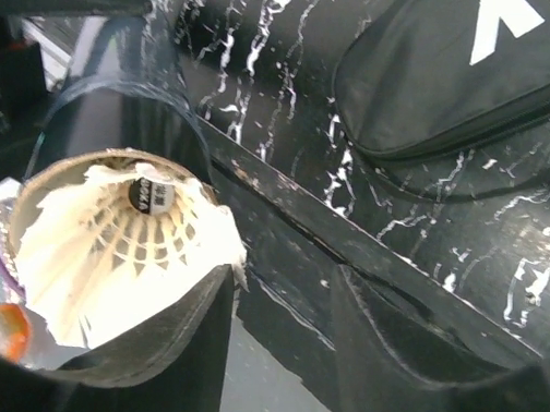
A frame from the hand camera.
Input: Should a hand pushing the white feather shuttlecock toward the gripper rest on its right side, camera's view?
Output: No.
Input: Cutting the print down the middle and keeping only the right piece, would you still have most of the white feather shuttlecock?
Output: No.
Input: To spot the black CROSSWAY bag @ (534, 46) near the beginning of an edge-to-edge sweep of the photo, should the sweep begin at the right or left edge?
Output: Right.
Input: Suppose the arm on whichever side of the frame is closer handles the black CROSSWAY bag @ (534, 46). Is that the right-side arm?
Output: Yes.
